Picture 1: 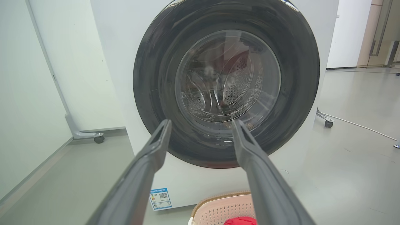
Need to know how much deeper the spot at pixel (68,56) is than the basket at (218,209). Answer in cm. 36.5 cm.
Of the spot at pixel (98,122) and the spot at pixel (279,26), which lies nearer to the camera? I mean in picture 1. The spot at pixel (279,26).
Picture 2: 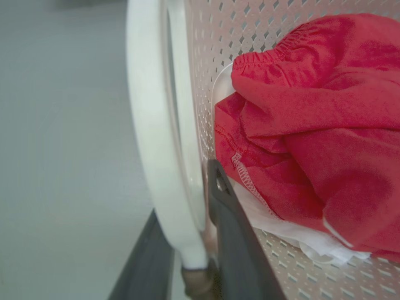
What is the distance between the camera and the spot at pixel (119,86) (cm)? 22.4 cm.
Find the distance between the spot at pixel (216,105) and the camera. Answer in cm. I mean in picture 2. 16.8 cm.
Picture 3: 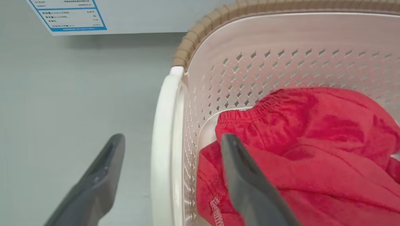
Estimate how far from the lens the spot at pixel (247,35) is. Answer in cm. 20.1 cm.
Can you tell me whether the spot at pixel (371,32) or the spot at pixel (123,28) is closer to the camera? The spot at pixel (371,32).
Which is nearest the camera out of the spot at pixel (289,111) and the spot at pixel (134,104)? The spot at pixel (289,111).
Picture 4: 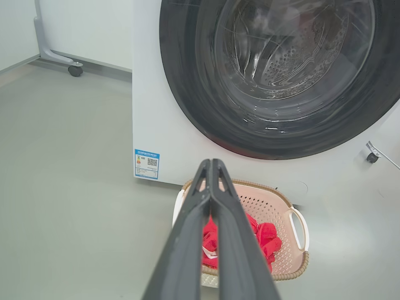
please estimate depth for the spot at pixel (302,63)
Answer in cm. 44.5 cm.
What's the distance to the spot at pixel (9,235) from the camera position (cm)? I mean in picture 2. 19.0 cm.
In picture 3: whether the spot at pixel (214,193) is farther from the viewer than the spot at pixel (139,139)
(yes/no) No.
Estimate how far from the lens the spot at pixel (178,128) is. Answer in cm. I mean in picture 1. 44.2 cm.
